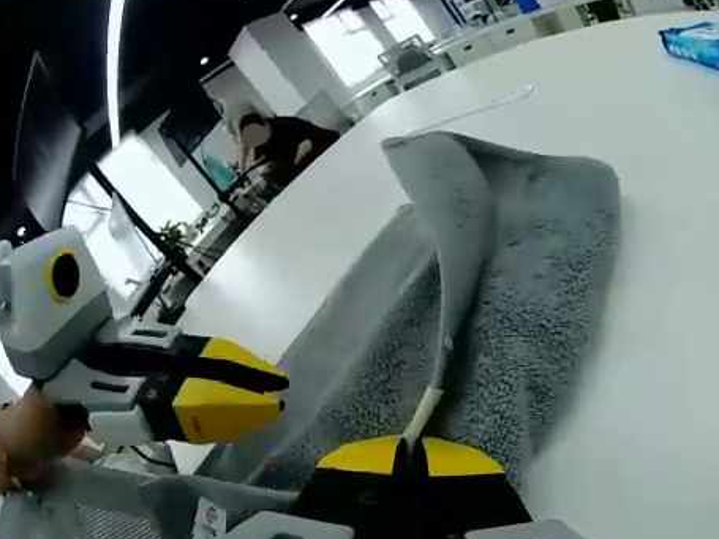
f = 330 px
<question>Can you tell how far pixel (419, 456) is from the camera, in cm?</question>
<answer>9.4 centimetres</answer>
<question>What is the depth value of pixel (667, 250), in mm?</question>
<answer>107 millimetres</answer>
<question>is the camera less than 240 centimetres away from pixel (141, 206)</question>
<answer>No</answer>
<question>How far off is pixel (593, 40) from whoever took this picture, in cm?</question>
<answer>44.0 centimetres</answer>
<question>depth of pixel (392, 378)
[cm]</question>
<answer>13.6 centimetres</answer>
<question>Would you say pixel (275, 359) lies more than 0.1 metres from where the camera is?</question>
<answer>Yes</answer>
